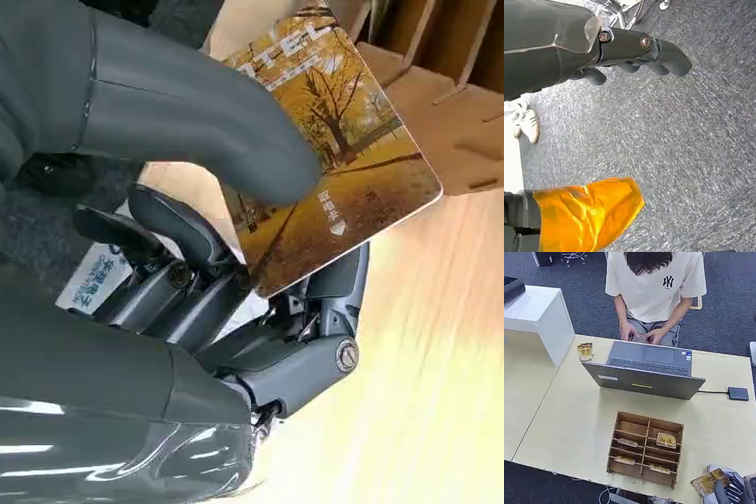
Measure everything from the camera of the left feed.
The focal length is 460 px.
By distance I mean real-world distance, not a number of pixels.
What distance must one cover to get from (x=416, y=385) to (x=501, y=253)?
11.9 cm

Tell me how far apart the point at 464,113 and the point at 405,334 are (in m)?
0.148

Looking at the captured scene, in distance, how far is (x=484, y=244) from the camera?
0.311m

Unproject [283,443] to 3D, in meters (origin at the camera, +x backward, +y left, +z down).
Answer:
(-0.263, -0.019, 0.112)

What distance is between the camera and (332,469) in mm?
271

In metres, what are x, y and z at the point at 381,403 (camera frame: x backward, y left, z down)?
(-0.282, -0.083, 0.098)

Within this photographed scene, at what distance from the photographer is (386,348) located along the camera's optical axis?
0.285m

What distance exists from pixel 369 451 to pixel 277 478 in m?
0.062

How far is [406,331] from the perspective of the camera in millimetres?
290

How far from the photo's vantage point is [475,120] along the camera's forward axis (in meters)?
0.206

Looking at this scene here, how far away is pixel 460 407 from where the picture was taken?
300 millimetres

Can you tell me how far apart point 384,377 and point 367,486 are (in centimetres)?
6.9

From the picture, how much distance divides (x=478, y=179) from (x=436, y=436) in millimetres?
173

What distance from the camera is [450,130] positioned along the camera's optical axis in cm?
22.2

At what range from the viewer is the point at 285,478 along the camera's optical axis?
26.2 cm

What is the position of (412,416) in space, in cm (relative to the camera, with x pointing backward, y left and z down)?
(-28.8, -10.6, 10.9)

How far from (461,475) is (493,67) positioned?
0.264 m

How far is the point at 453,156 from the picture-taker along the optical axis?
247mm
